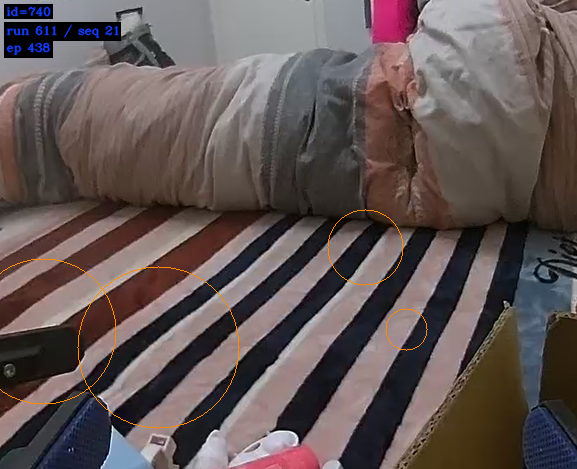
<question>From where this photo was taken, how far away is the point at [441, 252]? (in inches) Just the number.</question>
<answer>24</answer>
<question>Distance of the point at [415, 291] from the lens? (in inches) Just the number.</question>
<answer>21</answer>
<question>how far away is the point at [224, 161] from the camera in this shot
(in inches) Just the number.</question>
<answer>29</answer>
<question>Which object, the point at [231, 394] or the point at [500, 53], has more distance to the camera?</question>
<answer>point at [500, 53]</answer>
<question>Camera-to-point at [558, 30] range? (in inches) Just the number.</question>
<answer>20</answer>
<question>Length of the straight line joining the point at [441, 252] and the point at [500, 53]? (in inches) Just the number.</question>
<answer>10</answer>
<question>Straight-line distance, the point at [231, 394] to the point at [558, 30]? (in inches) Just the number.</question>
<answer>22</answer>
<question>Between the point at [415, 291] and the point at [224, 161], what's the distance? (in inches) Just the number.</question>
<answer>14</answer>
